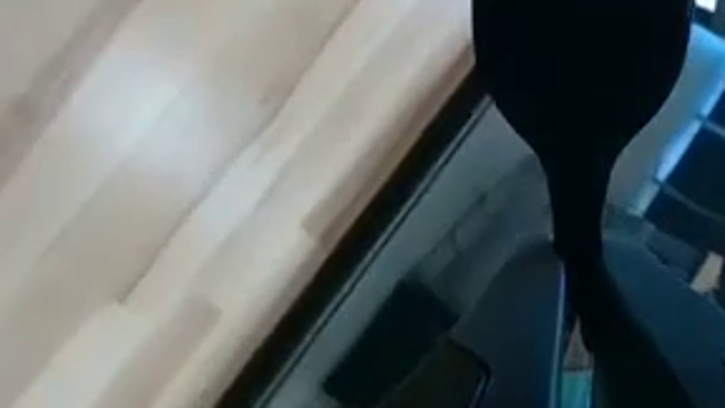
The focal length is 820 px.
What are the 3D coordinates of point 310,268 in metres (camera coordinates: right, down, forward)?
(-0.027, 0.035, 0.482)

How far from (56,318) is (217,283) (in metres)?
0.087

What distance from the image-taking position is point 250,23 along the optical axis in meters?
0.335

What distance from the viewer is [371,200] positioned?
49.4 cm

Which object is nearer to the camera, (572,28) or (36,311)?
(572,28)

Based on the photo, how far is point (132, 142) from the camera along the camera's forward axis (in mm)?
325

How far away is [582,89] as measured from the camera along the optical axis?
9.5 centimetres

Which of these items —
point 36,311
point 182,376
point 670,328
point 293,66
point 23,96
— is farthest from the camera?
point 182,376

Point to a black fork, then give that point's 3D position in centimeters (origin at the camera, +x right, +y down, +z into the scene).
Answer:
(580, 18), at (2.5, -2.2, 9.3)

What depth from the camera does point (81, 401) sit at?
0.393m

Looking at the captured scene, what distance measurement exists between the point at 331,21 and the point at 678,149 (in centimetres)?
386.2

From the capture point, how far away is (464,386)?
0.067 m

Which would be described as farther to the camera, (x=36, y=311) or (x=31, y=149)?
(x=36, y=311)

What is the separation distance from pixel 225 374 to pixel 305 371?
52 millimetres

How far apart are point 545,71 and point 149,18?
22.8 centimetres

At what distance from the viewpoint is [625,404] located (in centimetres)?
8.5

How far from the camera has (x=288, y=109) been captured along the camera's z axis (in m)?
0.384

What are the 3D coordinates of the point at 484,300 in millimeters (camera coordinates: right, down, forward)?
(13, 10, 84)
